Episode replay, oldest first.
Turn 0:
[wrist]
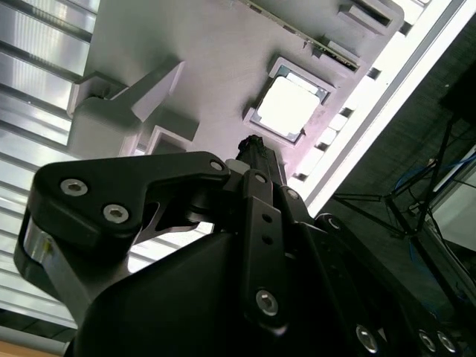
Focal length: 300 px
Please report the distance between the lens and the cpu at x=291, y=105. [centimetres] 25.1
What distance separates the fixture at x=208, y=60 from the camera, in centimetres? 24.9
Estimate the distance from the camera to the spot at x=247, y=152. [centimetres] 16.0
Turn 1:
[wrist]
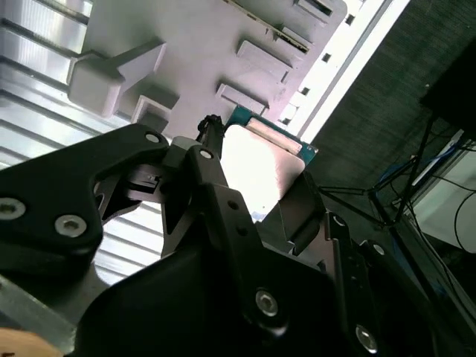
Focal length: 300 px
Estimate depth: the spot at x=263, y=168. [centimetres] 14.7
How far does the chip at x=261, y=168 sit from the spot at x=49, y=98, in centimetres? 31.2
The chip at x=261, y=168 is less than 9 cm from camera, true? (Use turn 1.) no
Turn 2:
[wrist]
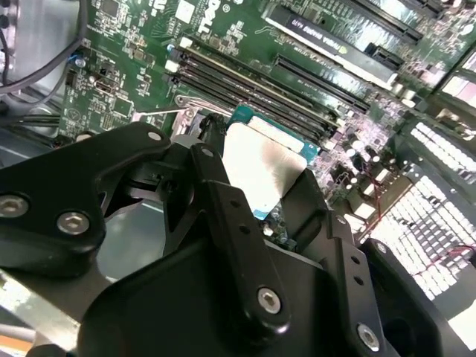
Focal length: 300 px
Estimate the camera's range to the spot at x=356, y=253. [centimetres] 9.8
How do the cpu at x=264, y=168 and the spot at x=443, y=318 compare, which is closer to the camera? spot at x=443, y=318
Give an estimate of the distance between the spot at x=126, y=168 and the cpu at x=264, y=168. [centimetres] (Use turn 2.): 7.4
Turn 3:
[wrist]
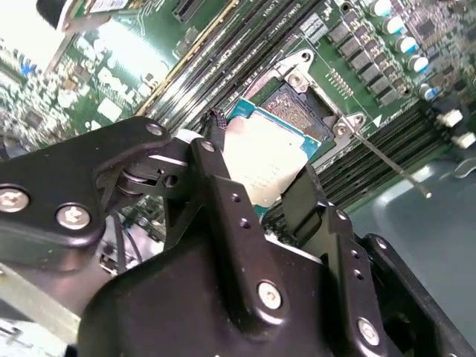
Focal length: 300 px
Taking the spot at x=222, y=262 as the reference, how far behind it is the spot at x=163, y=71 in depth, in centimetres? 11.5
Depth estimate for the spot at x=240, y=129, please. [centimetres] 14.0
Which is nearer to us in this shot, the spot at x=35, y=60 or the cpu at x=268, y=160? cpu at x=268, y=160
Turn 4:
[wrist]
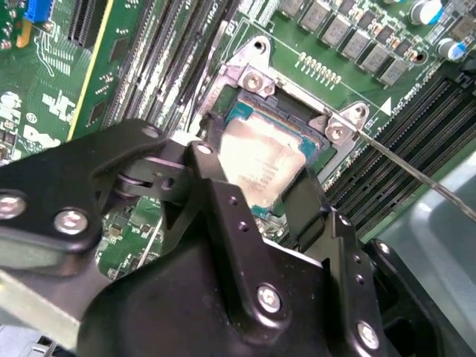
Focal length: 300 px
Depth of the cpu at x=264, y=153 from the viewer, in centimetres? 14.6
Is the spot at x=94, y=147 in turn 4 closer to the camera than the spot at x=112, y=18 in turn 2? yes
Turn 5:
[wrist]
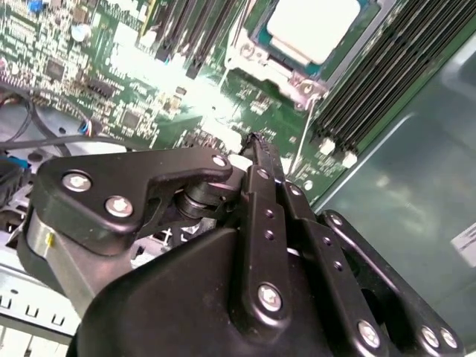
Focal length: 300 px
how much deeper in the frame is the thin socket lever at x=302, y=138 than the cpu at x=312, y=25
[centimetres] 4.7
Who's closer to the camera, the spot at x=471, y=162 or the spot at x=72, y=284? spot at x=72, y=284
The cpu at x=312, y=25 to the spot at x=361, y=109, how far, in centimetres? 6.8
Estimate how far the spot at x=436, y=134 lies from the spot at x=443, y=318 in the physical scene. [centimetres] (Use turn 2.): 17.8
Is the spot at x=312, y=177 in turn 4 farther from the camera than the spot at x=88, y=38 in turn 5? no
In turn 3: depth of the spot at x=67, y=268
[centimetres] 6.1
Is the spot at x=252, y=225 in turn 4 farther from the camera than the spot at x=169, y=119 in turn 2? no
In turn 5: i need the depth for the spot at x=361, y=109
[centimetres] 20.6
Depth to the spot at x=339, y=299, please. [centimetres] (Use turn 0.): 7.4
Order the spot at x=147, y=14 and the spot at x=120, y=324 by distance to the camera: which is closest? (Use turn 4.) spot at x=120, y=324
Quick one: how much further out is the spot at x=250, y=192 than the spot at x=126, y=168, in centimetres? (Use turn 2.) 6.4
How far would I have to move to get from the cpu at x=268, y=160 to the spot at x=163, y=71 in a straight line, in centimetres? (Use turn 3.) 9.4
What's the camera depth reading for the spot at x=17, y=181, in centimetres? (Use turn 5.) 18.6
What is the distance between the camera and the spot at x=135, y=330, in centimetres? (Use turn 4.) 5.2
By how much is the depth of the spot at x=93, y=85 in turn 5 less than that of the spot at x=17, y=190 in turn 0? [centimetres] 13.0
